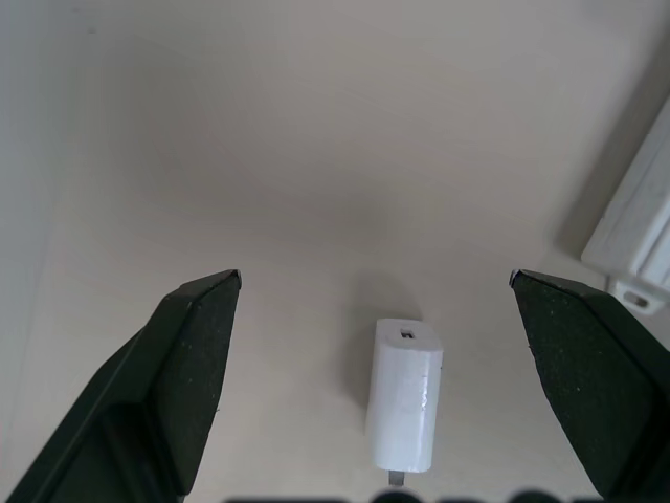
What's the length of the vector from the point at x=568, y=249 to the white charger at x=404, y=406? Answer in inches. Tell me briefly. 4 inches
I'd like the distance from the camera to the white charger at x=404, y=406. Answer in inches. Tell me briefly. 6 inches, roughly.
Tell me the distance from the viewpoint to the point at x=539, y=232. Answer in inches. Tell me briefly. The depth is 7 inches.
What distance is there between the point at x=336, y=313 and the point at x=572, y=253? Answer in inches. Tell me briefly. Best guess: 4 inches.
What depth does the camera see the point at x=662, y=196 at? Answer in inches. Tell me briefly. About 6 inches.
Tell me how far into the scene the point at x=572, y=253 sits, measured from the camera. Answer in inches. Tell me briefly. Looks like 7 inches.
